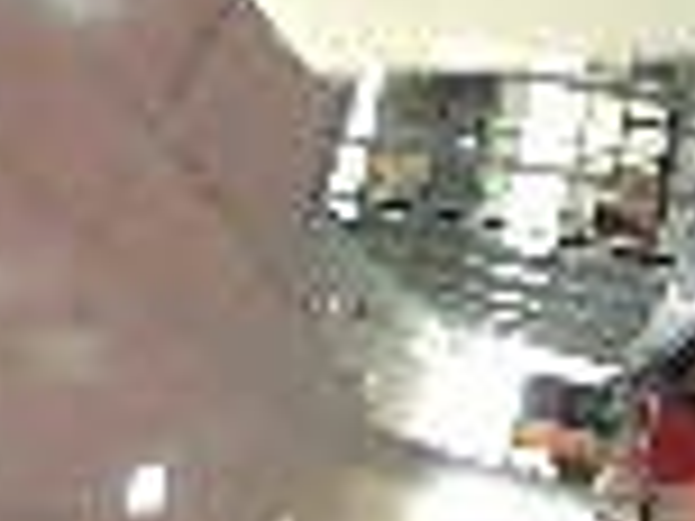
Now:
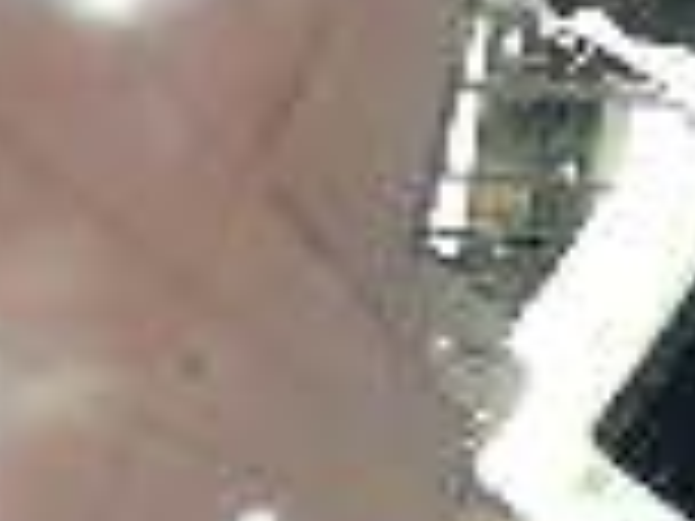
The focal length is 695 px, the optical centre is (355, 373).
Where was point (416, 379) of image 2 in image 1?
[308, 339]
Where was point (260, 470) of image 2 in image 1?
[157, 425]
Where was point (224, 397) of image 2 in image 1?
[123, 351]
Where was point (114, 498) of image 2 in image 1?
[13, 450]
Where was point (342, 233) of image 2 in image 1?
[245, 191]
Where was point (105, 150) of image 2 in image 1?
[17, 98]
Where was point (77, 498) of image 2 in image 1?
out of view
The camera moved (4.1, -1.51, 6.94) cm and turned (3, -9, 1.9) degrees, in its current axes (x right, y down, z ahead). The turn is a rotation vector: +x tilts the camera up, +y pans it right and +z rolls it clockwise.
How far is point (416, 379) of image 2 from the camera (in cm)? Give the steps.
Match in image 1: (308, 339)
Lens distortion: small
Without the rotation = (308, 339) rotated by (-3, 9, -1.9) degrees = (417, 375)
Parallax in y = 375 - 379 = -4 px, too small to triangulate
Depth ~ 484.3 cm
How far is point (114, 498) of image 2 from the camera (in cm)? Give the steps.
Match in image 1: (13, 450)
Lens distortion: too large to triangulate
Depth ~ 279.3 cm
